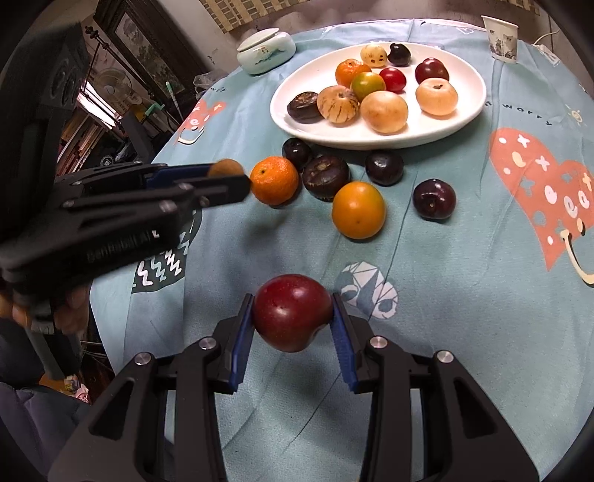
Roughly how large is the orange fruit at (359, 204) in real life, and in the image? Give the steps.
Physical size ≈ 3.9 cm
Endpoints: (355, 239), (362, 182)
Size in pixels = √((362 - 355)² + (239 - 182)²) = 57 px
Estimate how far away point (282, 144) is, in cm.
24.6
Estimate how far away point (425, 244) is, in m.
0.139
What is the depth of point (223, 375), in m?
0.065
